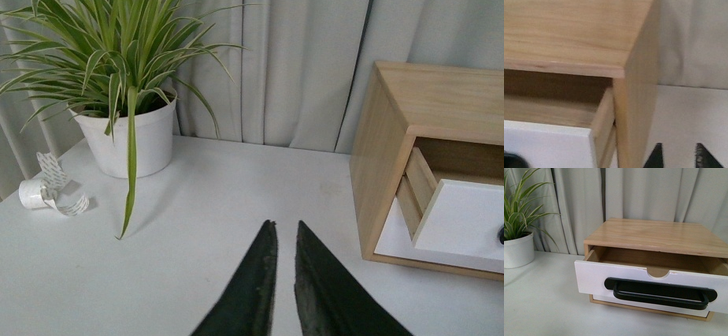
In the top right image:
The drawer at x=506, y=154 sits 26 centimeters from the camera.
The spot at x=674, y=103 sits 59 centimeters from the camera.
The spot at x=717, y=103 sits 58 centimeters from the camera.
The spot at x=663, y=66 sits 61 centimeters from the camera.
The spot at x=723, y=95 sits 60 centimeters from the camera.
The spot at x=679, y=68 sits 60 centimeters from the camera.
